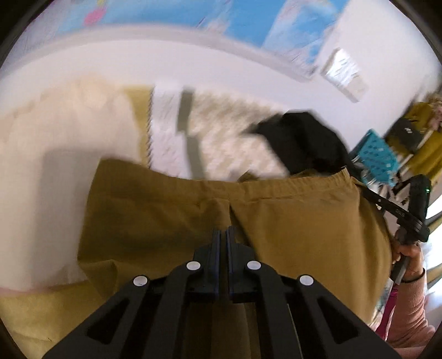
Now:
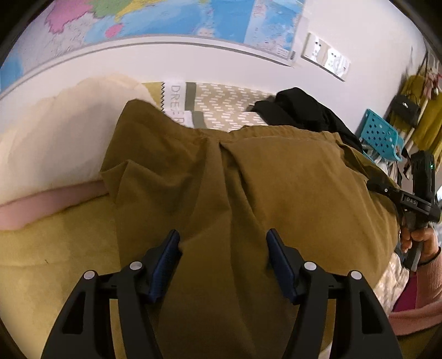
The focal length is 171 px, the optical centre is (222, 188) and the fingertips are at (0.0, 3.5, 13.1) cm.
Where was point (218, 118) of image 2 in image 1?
[217, 150]
